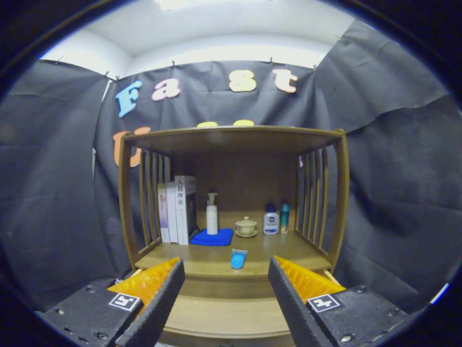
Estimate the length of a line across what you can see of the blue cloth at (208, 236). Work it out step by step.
Real size ≈ 14.0 cm
Edges: (193, 236), (232, 236)
Size in the image = 232 - 193 = 39 px
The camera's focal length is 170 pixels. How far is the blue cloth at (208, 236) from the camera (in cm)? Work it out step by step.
Depth = focal length × real size / size in the image = 170 × 14.0 / 39 = 61.0 cm
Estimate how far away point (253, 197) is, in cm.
69.2
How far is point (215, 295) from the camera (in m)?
0.40
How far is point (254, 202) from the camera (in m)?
0.69
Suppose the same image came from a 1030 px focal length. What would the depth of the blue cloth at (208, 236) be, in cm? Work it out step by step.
Depth = focal length × real size / size in the image = 1030 × 14.0 / 39 = 369.7 cm
